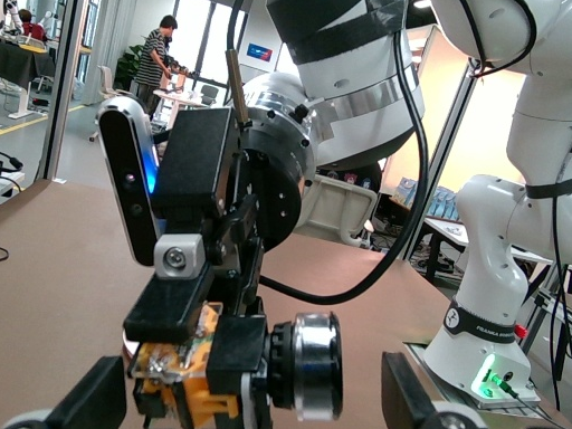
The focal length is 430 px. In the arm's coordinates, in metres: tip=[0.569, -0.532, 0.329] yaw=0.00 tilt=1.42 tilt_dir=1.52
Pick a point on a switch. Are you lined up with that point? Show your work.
Switch: at (191, 385)
Going straight down, the gripper lands at: (255, 361)
Offset right in the picture ≈ -0.021 m
Offset up in the picture ≈ -0.007 m
Picture right, in the arm's axes = (cos(yaw), sin(yaw)) = (cos(0.00), sin(0.00)) = (1.000, 0.000)
Picture up, in the arm's axes = (-sin(yaw), cos(yaw)) = (0.000, 1.000)
Move = offset right × picture right + offset up × picture up = -0.021 × (1.000, 0.000) + (-0.007) × (0.000, 1.000) = (-0.021, -0.007) m
Target = tip + move = (0.569, -0.532) + (-0.021, -0.007) = (0.548, -0.539) m
Length of the move = √((-0.021)² + (-0.007)²) = 0.022 m
Lined up (within 0.02 m)? 0.022 ≥ 0.02, so no
